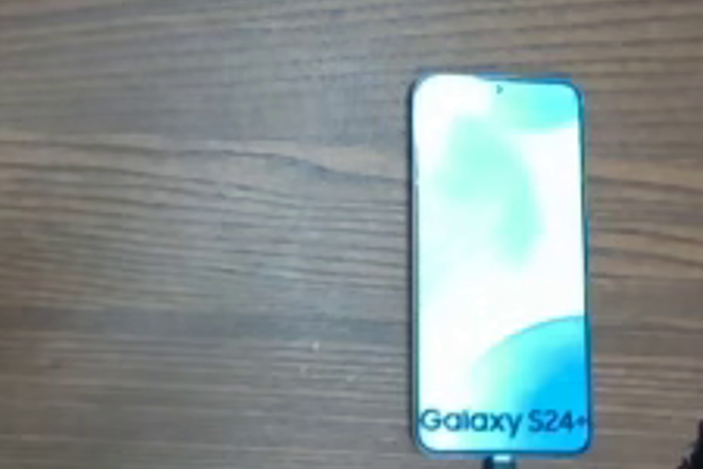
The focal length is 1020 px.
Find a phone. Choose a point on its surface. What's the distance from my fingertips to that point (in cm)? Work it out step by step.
Where the fingertips would meet: at (214, 457), depth ~ 9.5 cm
Phone: at (495, 126), depth ~ 44.1 cm
Ahead = object depth - fingertip depth = 44.1 - 9.5 = 34.6 cm
Right of the fingertips ~ 11.8 cm
Down from the fingertips ~ -2.1 cm
Total distance = sqrt(ahead**2 + right**2 + down**2) = sqrt(34.6**2 + 11.8**2 + (-2.1)**2) = 36.6 cm
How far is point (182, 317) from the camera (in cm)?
42.4
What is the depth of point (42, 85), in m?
0.435
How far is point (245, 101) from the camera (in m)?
0.442
